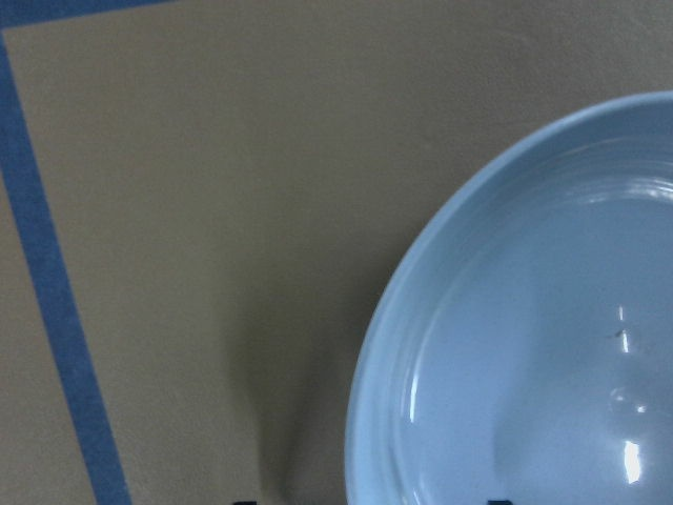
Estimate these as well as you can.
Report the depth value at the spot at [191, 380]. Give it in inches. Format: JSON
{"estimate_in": 5.9}
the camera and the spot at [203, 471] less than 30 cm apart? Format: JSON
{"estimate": true}
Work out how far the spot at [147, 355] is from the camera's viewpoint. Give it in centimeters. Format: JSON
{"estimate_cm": 14.7}
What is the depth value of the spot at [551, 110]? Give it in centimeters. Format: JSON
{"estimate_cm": 15.9}
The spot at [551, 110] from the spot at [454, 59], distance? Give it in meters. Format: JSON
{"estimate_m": 0.036}
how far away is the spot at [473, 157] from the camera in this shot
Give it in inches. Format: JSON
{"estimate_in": 6.2}
